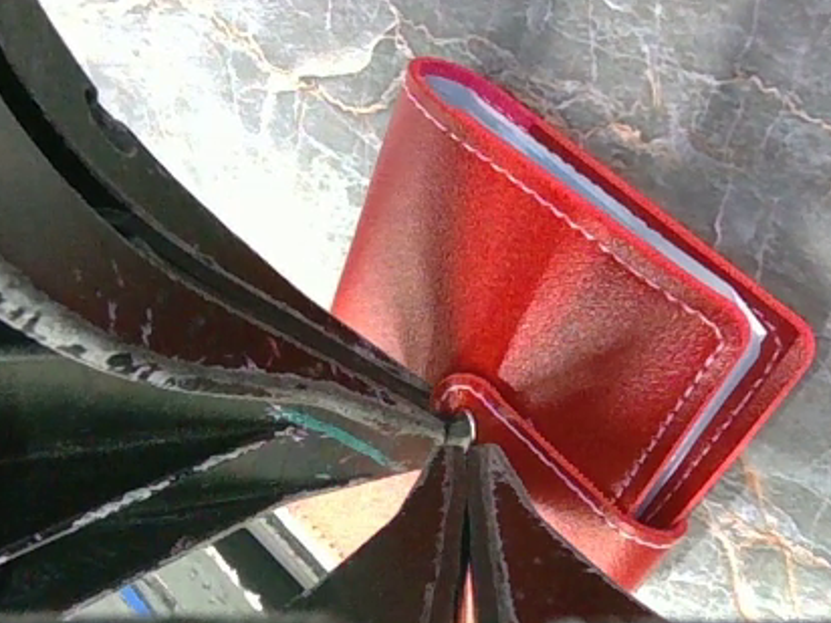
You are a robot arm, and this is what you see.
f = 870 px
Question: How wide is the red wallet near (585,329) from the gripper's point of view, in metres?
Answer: around 0.046 m

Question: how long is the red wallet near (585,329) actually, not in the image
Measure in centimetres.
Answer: around 7.7 cm

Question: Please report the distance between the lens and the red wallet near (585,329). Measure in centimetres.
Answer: around 13.4 cm

